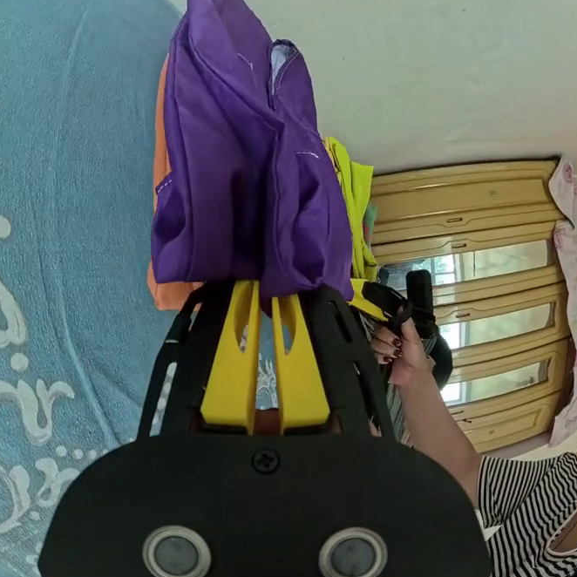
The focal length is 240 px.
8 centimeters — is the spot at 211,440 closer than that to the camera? yep
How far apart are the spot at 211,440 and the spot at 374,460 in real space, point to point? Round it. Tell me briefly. 4 centimeters
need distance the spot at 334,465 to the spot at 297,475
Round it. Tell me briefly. Roughly 1 centimeter in a straight line.
